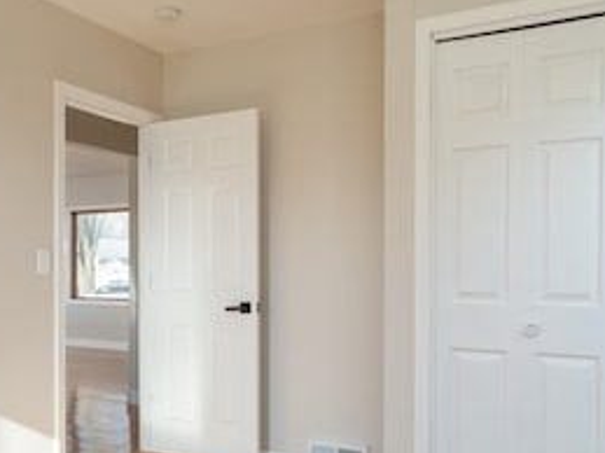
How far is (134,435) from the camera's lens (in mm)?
4723

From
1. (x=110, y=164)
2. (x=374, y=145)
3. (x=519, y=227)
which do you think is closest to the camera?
(x=519, y=227)

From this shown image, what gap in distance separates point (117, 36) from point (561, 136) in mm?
2652

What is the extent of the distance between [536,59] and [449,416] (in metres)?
1.47

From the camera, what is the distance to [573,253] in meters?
2.65

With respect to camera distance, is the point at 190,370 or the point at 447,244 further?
the point at 190,370

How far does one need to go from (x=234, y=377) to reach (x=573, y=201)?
2.20m

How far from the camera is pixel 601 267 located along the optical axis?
103 inches

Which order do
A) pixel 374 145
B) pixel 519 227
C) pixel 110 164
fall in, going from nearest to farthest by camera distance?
pixel 519 227
pixel 374 145
pixel 110 164

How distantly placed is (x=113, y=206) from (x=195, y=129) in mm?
5358

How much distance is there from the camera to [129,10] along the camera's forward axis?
370cm

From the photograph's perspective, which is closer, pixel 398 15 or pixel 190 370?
pixel 398 15

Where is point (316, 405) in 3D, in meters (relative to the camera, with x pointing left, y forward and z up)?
(-0.07, 3.99, -1.01)

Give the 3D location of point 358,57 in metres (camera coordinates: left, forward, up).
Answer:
(-0.31, 3.90, 0.98)

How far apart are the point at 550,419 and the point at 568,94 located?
4.05 ft

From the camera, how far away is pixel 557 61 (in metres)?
2.66

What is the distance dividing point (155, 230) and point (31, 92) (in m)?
1.23

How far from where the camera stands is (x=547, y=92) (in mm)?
2681

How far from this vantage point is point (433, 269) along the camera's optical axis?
2855mm

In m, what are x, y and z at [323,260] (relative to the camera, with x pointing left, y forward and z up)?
(-0.11, 4.00, -0.19)

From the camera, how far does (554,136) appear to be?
2.66m

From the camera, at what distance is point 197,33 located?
4.13 metres

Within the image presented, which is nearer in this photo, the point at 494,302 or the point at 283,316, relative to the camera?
the point at 494,302
